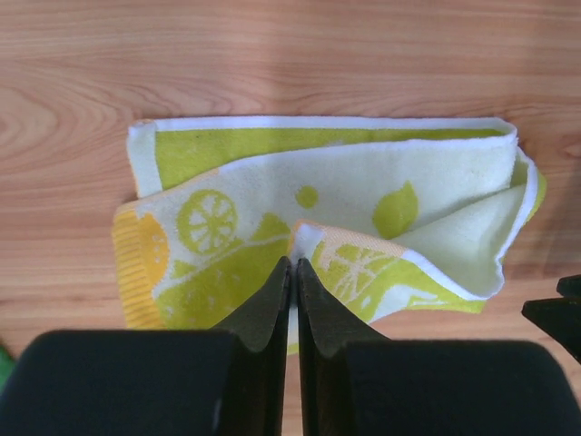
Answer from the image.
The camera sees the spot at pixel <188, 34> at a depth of 18.8cm.
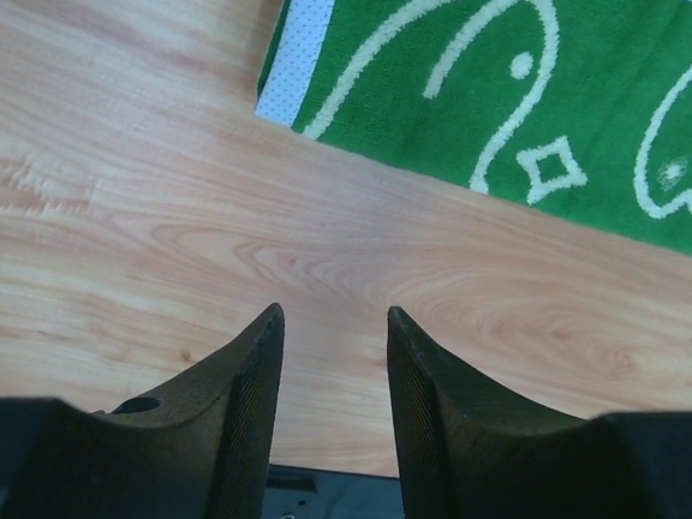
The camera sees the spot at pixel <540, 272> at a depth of 30.1cm.
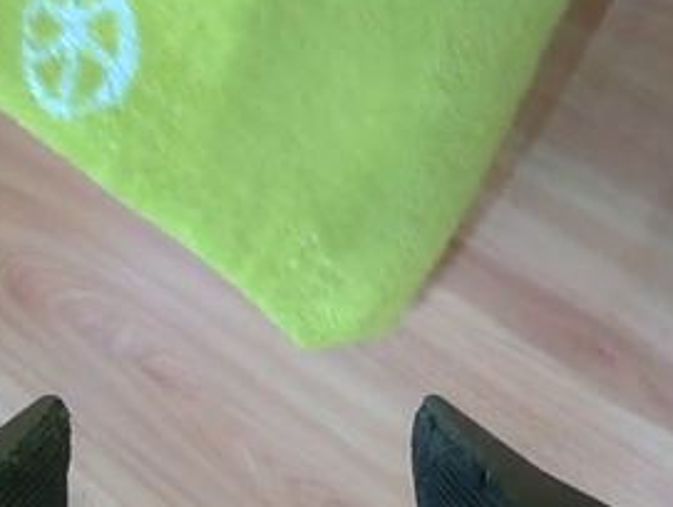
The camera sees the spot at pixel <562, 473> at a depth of 20.2cm.
